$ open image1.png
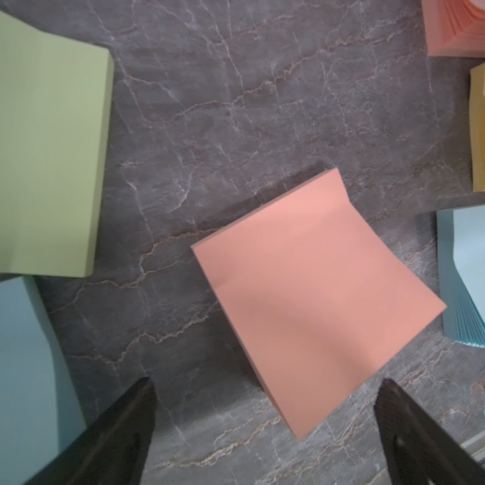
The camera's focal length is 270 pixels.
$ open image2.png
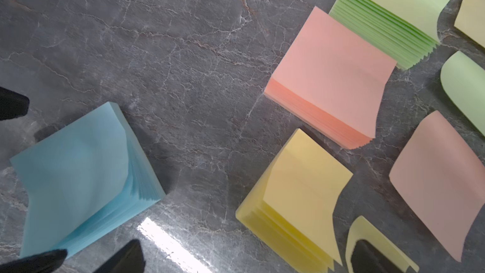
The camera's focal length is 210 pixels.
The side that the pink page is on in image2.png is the right.
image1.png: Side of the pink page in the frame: right.
